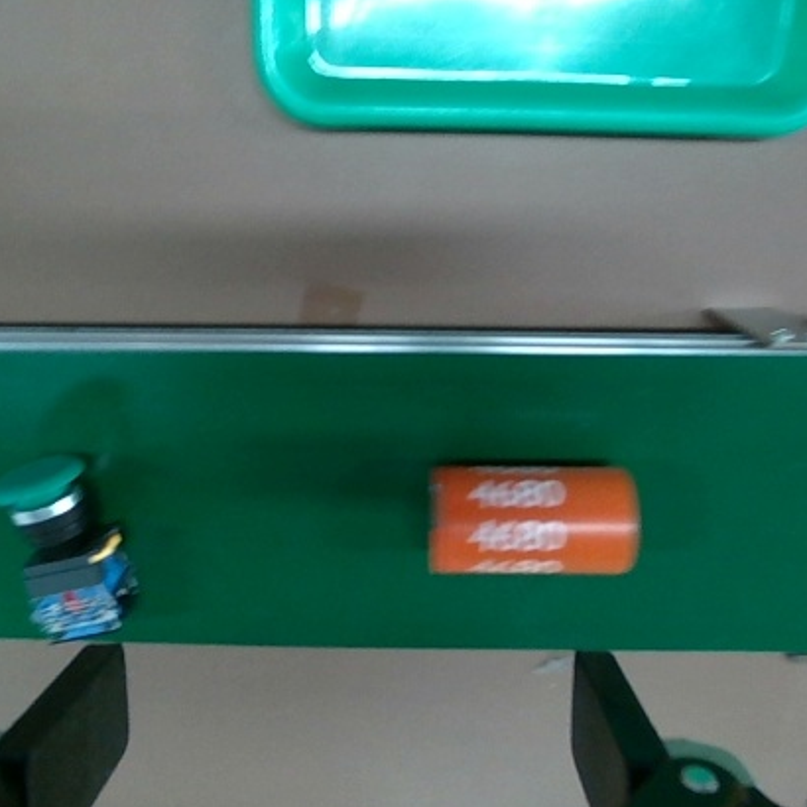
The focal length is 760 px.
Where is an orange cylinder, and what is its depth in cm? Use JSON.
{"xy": [544, 518], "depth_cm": 29.1}
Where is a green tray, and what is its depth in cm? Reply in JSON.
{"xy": [451, 24], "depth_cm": 33.6}
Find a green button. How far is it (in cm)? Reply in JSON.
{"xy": [40, 483], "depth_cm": 32.2}
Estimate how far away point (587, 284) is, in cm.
37.3
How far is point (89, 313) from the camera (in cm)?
38.5
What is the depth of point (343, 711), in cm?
46.3
